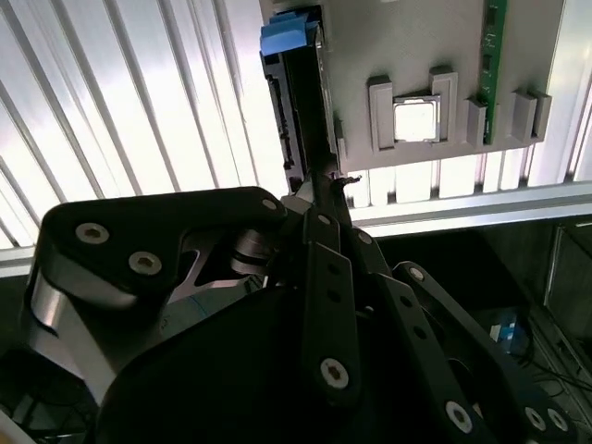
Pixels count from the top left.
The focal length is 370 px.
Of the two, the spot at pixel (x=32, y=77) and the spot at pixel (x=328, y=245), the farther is the spot at pixel (x=32, y=77).
